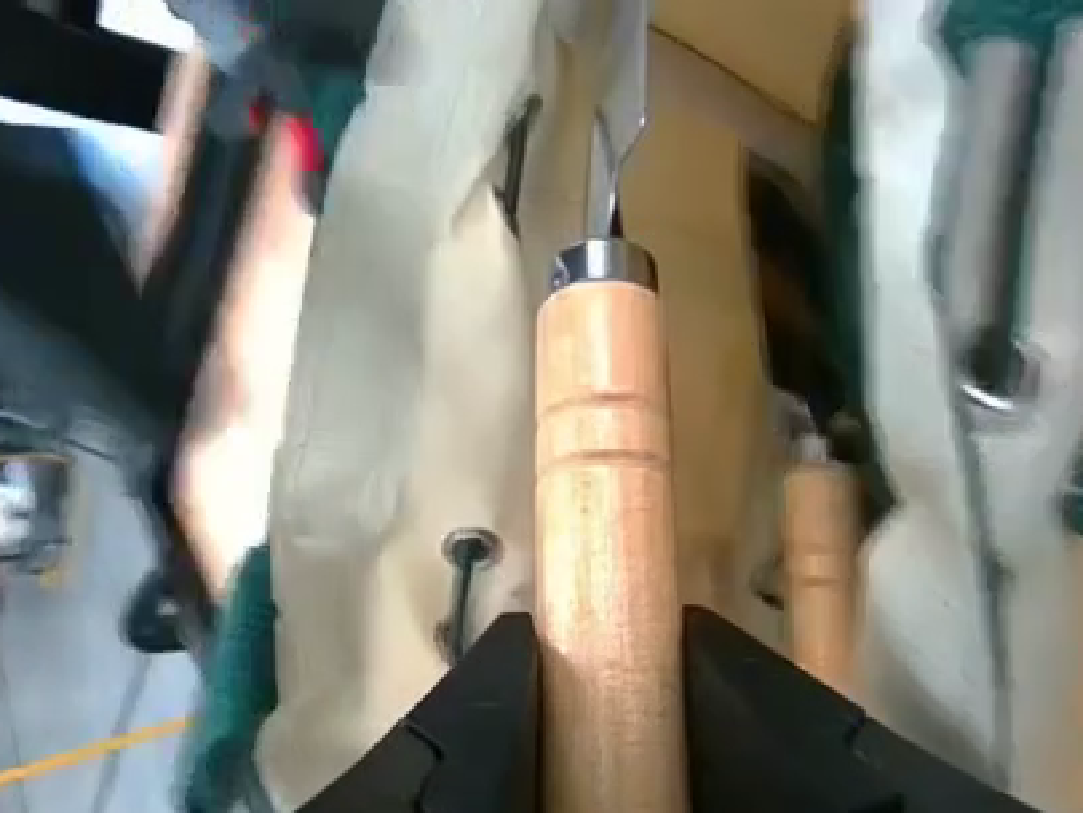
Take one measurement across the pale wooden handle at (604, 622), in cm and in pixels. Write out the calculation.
Physical size ≈ 1.5 cm
Endpoints: (538, 625), (677, 620)
Apparent size = √((677 - 538)² + (625 - 620)²) = 139 px
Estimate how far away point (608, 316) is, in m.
0.102
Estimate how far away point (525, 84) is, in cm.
15.1
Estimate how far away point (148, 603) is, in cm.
56.7
